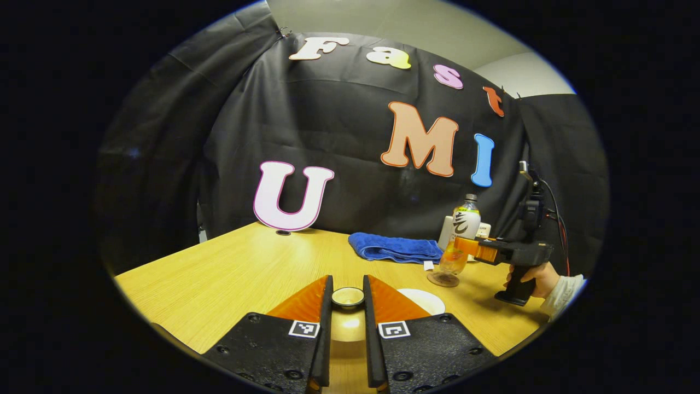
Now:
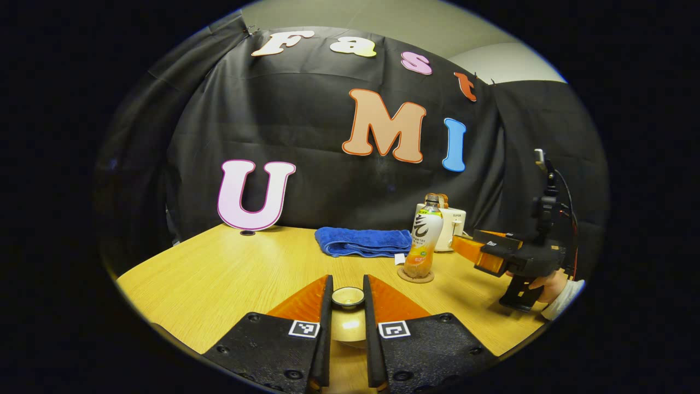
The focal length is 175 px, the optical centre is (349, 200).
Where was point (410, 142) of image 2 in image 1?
[443, 156]
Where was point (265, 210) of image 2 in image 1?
[302, 213]
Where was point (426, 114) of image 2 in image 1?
[459, 129]
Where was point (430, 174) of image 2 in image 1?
[459, 188]
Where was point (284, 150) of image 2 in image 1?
[323, 156]
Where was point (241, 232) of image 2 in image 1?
[277, 231]
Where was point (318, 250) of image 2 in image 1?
[353, 253]
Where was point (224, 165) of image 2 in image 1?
[263, 165]
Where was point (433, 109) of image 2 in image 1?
[464, 124]
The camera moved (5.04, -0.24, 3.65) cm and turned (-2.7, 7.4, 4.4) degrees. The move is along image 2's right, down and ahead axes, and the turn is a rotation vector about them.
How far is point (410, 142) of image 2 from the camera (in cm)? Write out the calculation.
In image 1: (443, 156)
Lens distortion: too large to triangulate
Depth ~ 72.9 cm
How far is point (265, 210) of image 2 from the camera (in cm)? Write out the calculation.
In image 1: (302, 213)
Lens distortion: too large to triangulate
Depth ~ 61.4 cm
